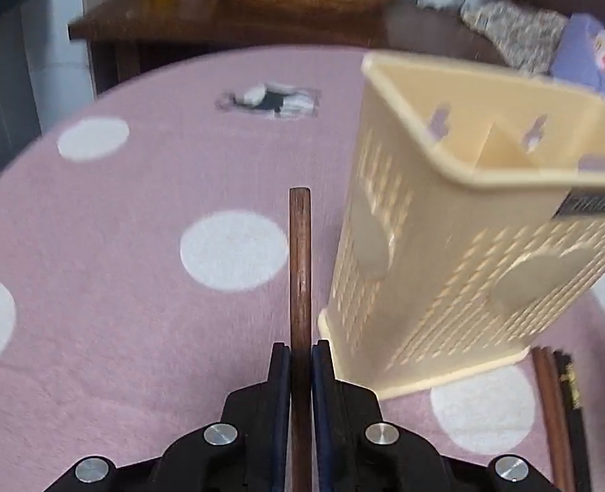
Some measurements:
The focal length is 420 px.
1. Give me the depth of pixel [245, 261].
I'd say 27.2 cm.
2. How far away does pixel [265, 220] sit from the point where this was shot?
30.0 cm or so.
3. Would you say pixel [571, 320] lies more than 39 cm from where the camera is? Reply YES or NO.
NO
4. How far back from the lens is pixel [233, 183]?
It's 32.3 cm away.
